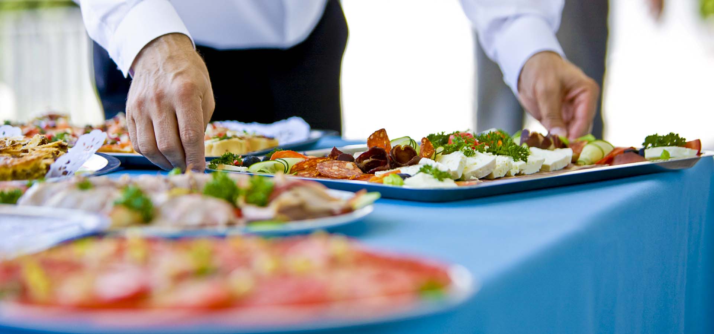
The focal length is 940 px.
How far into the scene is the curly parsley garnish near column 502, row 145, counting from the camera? 111.3 centimeters.
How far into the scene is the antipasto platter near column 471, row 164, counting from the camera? 103.1 centimeters.
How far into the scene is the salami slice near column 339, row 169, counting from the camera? 103.9 centimeters.
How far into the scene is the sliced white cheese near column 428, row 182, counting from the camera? 93.6 centimeters.
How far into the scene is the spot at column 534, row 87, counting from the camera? 162.6 centimeters.
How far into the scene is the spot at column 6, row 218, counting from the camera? 73.7 centimeters.
